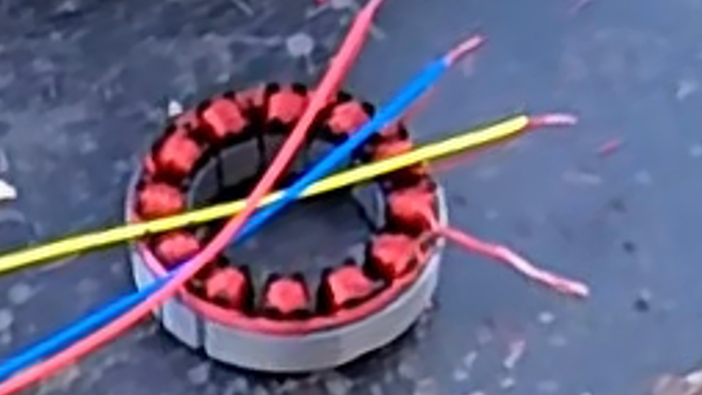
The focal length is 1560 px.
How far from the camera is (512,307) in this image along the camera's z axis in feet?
1.479

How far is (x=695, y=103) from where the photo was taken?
19.89 inches

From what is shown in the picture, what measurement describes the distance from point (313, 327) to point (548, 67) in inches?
5.74

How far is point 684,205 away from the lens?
0.476 meters

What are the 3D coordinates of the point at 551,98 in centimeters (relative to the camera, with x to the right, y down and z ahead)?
(6.3, -3.2, 50.4)

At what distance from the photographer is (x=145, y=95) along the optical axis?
495mm

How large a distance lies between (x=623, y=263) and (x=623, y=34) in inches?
3.74

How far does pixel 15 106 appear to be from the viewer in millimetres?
489

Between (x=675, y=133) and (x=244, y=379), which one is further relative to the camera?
(x=675, y=133)

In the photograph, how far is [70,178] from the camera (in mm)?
472

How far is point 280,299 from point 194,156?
0.056 meters

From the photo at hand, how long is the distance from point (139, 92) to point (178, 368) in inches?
4.18

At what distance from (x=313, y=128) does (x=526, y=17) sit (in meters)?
0.115

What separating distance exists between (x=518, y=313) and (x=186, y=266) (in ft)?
0.324

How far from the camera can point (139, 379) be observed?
42.6cm

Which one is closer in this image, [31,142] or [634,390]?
[634,390]

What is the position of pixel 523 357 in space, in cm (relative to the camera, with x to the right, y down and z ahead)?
(4.7, 4.4, 44.0)

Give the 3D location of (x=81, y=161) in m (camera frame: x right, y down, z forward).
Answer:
(-0.083, -0.011, 0.476)

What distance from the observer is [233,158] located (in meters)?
0.457

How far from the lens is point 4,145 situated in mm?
479
